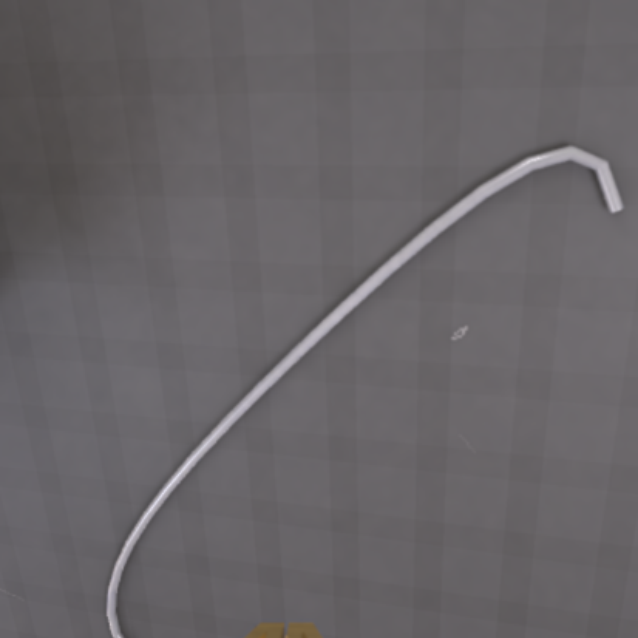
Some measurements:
Next, the distance between the spot at pixel (107, 385) and the spot at pixel (247, 572). (in m) Reply in plain English.

About 0.085 m apart.

How long would a straight line from the spot at pixel (178, 362) to the spot at pixel (121, 85) be (m)? Reply in plain English.

approx 0.085 m

Camera-to-spot at pixel (107, 385) range (m)? Reply in plain English.

Roughly 0.219 m.

Which is nearer to us in this shot, the spot at pixel (96, 366) or the spot at pixel (385, 178)? Reply in plain English.

The spot at pixel (385, 178), it seems.

What is the depth value of the spot at pixel (247, 572) (m)? Reply in plain English.

Roughly 0.233 m from the viewpoint.

Based on this photo, what's the distance between the spot at pixel (623, 210) and the spot at pixel (385, 178) (m)? Reply in plain English.

Roughly 0.061 m in a straight line.

What depth does the camera see the spot at pixel (121, 85) at (m)? Reply in plain English.

The camera is 0.179 m from the spot at pixel (121, 85).

Along the optical axis, what's the offset from the spot at pixel (623, 210) to the spot at pixel (178, 362) (m)? Reply in plain English.

0.051 m behind.

